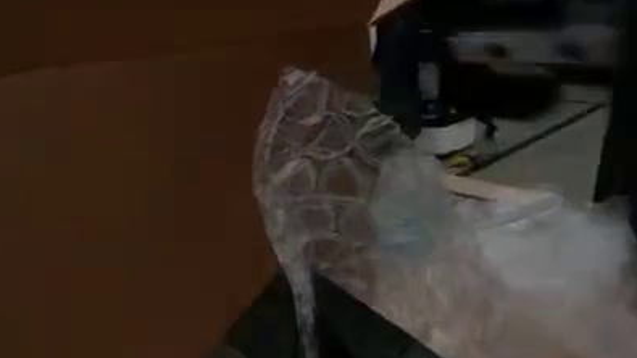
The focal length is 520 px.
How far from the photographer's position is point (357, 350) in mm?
72

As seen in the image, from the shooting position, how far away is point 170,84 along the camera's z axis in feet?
0.77

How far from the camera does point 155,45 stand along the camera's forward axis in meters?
0.23

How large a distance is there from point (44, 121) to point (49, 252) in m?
0.06

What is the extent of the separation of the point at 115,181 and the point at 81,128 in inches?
1.09

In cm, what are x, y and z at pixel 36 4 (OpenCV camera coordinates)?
(-10.2, -6.4, 18.0)

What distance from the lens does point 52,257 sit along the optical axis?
0.21 metres

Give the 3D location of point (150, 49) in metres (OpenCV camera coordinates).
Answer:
(-0.074, -0.057, 0.225)

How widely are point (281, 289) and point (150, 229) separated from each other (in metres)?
0.16

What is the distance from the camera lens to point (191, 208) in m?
0.25

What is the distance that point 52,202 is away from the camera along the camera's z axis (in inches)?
8.21

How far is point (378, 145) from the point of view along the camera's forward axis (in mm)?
133

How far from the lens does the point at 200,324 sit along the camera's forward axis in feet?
0.86

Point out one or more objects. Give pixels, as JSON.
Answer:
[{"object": "bubble wrap", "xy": [383, 229]}]

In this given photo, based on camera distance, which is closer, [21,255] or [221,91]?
[21,255]

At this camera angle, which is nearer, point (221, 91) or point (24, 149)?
point (24, 149)

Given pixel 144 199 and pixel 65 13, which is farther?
pixel 144 199

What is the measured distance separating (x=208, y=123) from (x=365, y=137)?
0.13m
